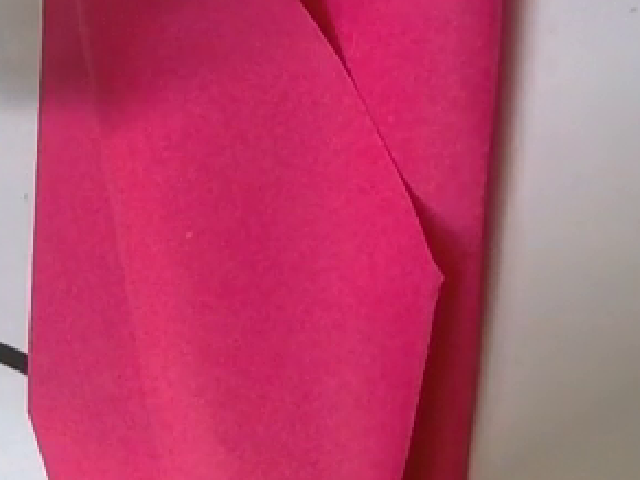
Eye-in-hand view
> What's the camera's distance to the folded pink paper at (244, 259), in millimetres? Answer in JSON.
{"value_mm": 102}
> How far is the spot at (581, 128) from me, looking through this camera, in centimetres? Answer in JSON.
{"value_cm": 7.6}
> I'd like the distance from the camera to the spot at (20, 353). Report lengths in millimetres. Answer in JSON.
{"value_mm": 157}
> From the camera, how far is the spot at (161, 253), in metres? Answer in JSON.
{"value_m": 0.113}
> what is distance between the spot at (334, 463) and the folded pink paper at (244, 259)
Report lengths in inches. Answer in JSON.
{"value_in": 1.0}
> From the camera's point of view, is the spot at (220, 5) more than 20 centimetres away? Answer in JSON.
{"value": false}
